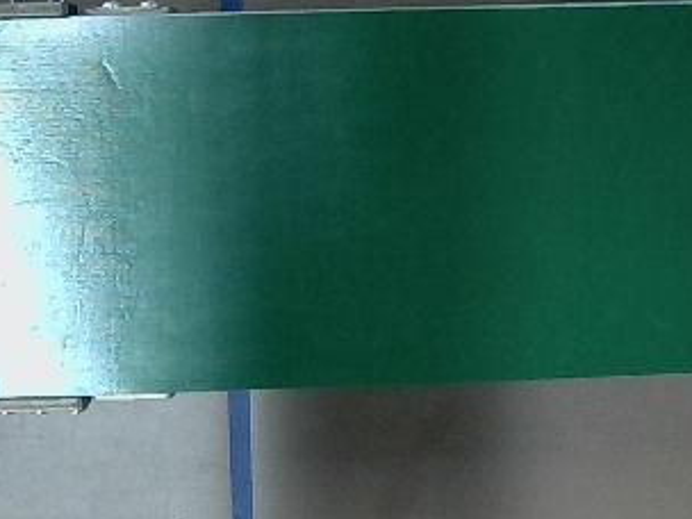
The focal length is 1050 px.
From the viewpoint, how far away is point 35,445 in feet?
1.628

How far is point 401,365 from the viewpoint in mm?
424

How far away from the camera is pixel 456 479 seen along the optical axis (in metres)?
0.514

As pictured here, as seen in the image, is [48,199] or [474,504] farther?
[474,504]

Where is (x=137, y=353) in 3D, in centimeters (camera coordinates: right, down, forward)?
(-8.2, 3.7, 41.5)

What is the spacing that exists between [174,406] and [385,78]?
0.634ft

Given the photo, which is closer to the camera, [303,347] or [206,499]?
[303,347]

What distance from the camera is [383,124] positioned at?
15.93 inches

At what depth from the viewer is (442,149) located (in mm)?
408

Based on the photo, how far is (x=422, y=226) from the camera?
0.414 meters

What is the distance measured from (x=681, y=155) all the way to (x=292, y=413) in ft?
0.691

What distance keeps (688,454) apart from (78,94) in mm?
331

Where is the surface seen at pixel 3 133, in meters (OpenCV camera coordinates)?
(-0.131, -0.048, 0.395)

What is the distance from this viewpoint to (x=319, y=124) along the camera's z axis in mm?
403

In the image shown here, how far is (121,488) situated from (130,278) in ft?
0.455

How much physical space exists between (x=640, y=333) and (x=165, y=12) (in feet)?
0.744

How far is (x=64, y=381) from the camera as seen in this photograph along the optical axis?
0.415 meters

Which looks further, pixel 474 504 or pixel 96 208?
pixel 474 504

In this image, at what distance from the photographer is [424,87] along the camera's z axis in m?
0.403

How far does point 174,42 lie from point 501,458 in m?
0.255

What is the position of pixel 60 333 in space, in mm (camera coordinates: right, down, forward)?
(-112, 29, 411)
